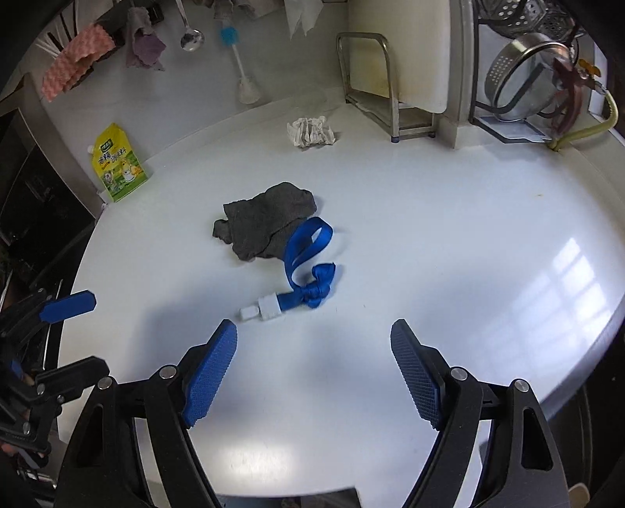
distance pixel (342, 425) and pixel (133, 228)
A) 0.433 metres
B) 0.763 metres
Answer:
A) 0.433 metres
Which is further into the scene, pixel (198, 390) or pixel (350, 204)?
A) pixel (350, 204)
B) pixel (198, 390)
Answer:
A) pixel (350, 204)
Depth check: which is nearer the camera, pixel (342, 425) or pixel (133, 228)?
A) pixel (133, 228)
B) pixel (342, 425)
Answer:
B) pixel (342, 425)
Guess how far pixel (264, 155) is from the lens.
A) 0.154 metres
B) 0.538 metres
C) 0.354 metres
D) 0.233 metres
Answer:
C) 0.354 metres
